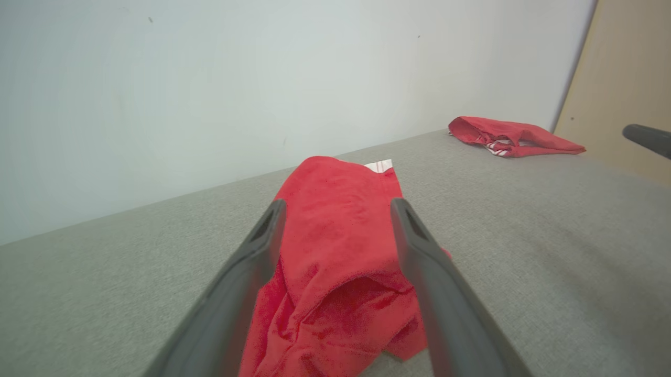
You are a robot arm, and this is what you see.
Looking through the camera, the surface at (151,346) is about 178mm away.
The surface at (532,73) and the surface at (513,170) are 794mm apart.
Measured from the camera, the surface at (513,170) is 386mm away.
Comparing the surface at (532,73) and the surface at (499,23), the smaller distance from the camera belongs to the surface at (499,23).
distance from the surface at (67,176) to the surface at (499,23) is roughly 1120mm
